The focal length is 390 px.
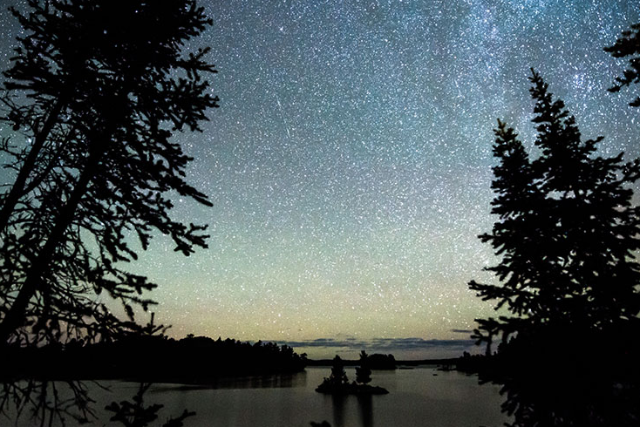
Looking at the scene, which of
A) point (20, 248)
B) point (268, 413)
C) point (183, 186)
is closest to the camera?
point (20, 248)

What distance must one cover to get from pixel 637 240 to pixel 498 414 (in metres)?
72.5

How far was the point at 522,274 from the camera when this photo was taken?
40.2 ft

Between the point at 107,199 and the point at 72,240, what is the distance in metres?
0.96

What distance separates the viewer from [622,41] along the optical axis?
24.1 feet

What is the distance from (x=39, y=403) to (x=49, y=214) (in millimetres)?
3266

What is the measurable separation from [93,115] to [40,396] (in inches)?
206

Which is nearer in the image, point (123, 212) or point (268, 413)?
point (123, 212)

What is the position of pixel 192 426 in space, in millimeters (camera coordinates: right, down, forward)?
(-18593, 30793, 58954)

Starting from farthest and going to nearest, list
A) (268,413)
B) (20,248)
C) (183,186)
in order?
(268,413)
(183,186)
(20,248)

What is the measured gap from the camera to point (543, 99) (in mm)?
13896

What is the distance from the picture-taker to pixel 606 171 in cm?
1233

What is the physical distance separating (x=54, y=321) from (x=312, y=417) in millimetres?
65776

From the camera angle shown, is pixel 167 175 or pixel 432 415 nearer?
pixel 167 175

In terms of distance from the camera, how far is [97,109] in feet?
26.6

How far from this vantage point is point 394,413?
76372mm

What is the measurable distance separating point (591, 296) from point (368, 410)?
80.1m

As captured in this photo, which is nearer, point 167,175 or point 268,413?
point 167,175

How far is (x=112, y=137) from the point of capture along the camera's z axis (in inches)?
320

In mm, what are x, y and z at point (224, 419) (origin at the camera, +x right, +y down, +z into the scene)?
(-14960, 32044, 63416)

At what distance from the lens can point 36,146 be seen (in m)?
7.47

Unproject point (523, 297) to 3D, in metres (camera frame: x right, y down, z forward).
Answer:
(5.93, 2.42, 11.68)

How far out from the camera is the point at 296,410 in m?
76.6
